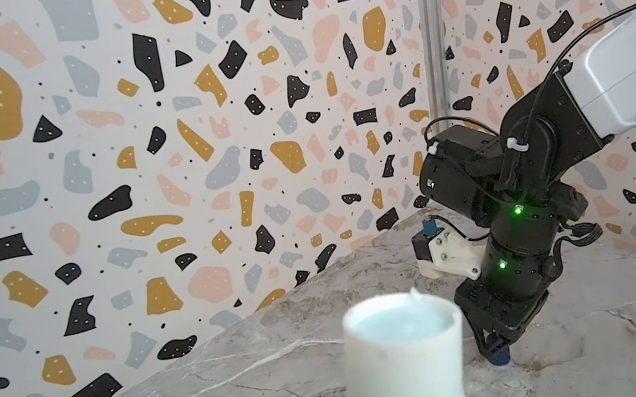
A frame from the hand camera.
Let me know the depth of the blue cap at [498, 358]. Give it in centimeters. 41.2
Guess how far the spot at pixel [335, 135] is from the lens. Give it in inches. 27.6
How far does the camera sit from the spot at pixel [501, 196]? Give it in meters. 0.322
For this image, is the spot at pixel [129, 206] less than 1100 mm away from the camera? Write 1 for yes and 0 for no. 1
